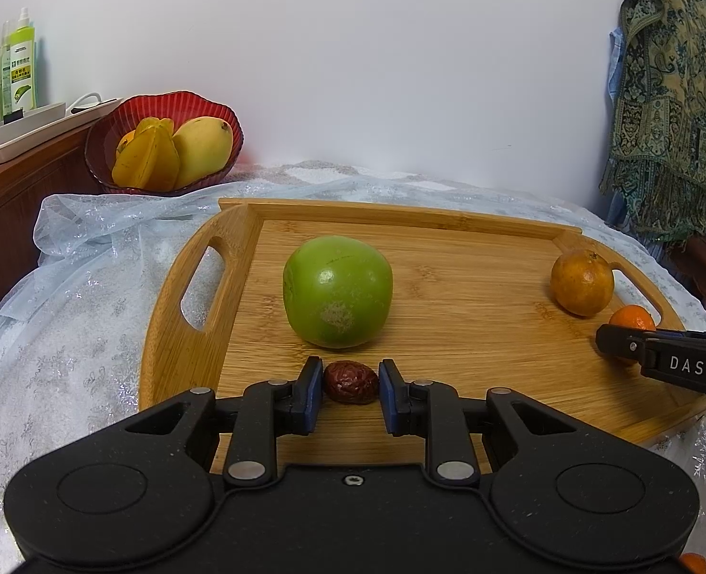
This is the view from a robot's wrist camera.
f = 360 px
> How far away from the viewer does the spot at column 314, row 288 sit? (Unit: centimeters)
~16.5 cm
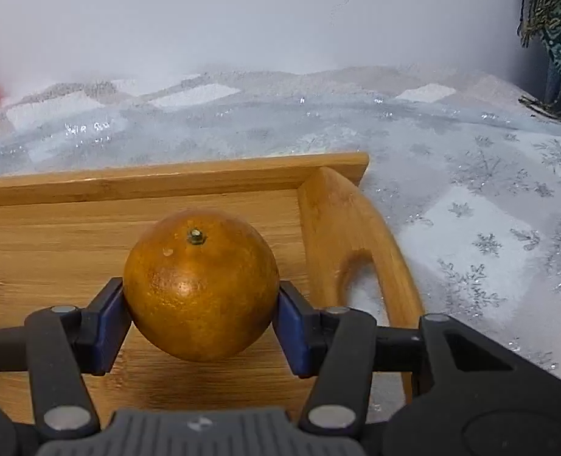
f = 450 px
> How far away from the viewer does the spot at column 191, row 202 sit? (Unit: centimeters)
~26.4 cm
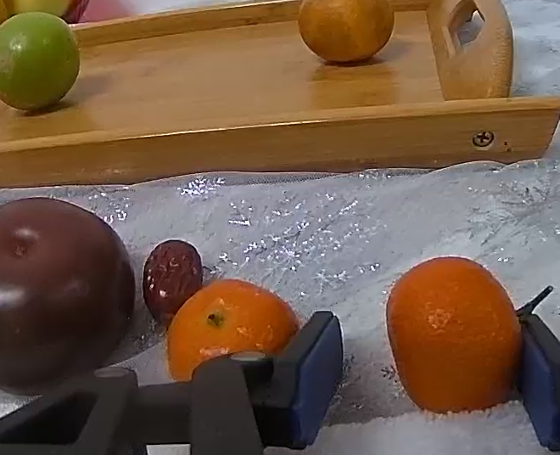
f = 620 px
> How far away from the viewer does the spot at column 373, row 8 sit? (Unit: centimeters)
~32.6 cm
